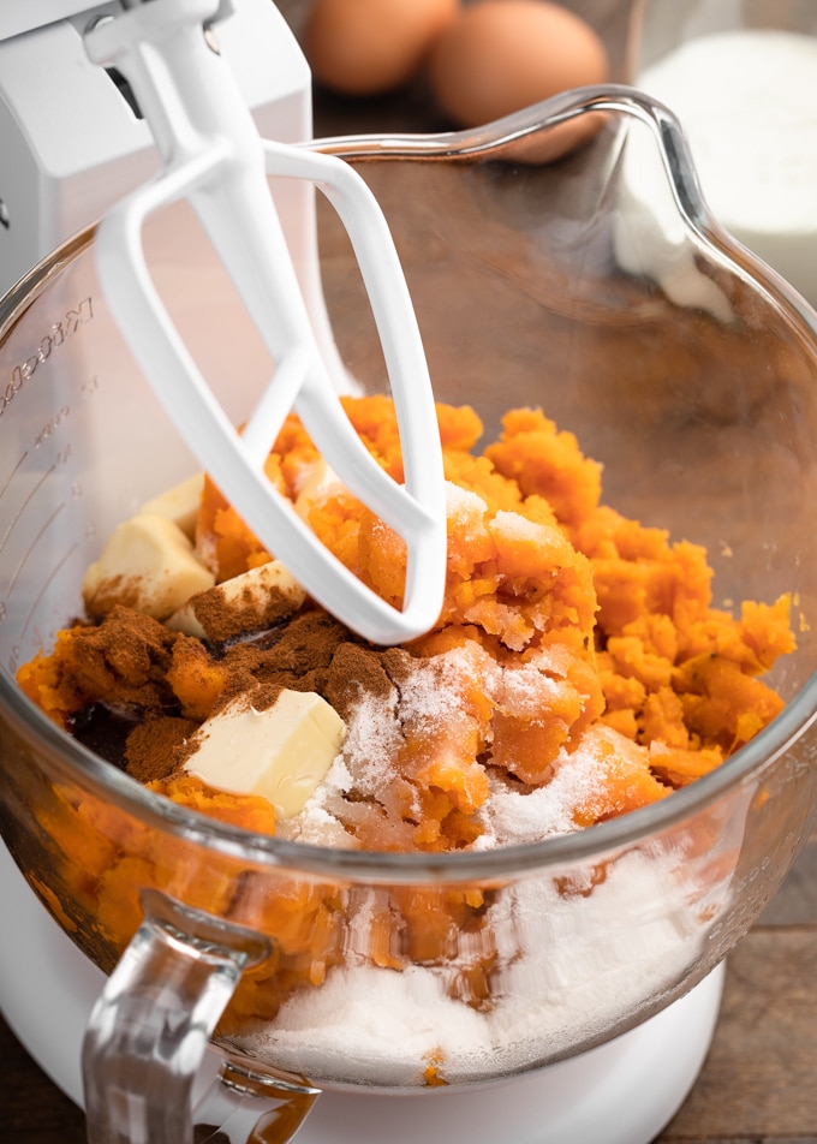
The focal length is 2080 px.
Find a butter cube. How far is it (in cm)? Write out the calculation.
Location: (269, 749)
Edges: (185, 762), (343, 737)
Span in the image = sqrt((343 - 185)^2 + (762 - 737)^2) = 160 px
Physical span: about 4.0 cm
Depth = focal length * physical span / span in the image = 2080 * 4.0 / 160 = 52.0 cm
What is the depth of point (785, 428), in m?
0.606
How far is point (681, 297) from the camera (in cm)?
62.6
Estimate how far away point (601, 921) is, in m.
0.495
